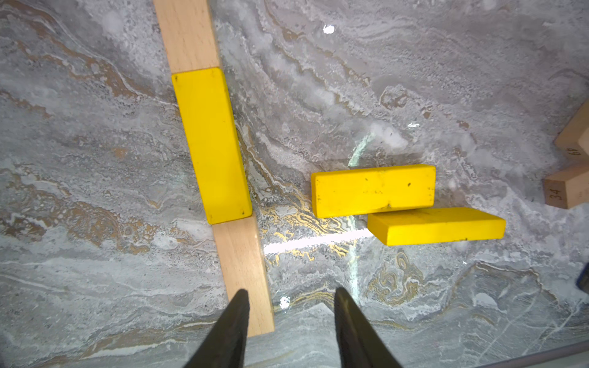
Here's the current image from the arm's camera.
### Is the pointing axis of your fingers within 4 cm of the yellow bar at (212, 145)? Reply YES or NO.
NO

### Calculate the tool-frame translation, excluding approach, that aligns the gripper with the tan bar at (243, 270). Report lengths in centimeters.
Left by 3.5 cm, down by 3.3 cm

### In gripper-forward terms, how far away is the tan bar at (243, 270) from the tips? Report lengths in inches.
1.7 in

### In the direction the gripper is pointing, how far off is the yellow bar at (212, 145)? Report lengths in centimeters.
6.5 cm

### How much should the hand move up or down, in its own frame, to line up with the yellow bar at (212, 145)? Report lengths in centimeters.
Up by 4.7 cm

